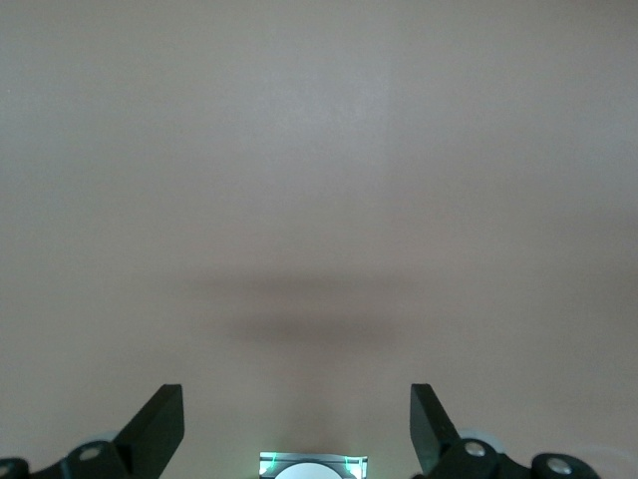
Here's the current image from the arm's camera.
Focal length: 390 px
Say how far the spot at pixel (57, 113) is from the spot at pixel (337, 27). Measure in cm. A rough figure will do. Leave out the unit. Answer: 45
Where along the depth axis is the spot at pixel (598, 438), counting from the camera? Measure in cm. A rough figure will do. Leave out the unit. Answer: 69
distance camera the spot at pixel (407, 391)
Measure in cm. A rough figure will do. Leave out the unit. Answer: 67
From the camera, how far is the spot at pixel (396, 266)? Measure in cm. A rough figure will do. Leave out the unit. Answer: 63
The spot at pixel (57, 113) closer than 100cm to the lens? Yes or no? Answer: Yes.
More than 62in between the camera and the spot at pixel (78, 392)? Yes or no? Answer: No.
